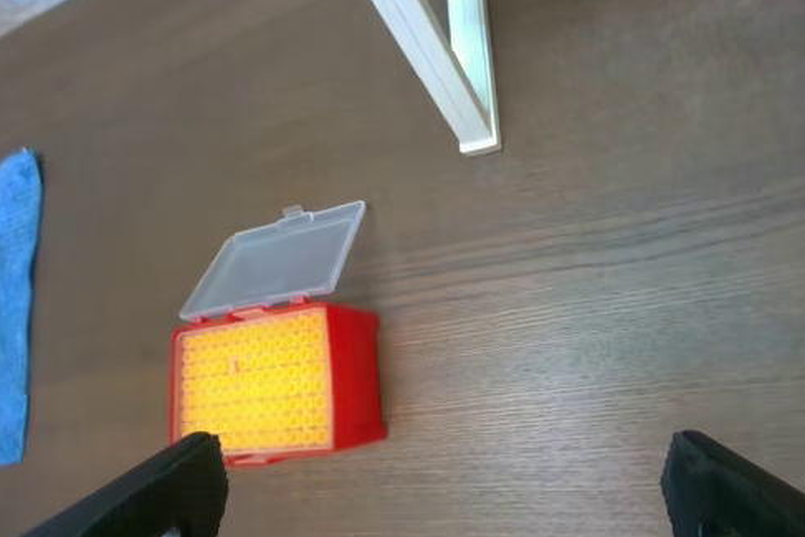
Find the left/right offset of the tip box seen at (275, 384) relative to the tips of the gripper. Give it in inches. Roughly is fine. Format: JSON Count left as positive.
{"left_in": 4}
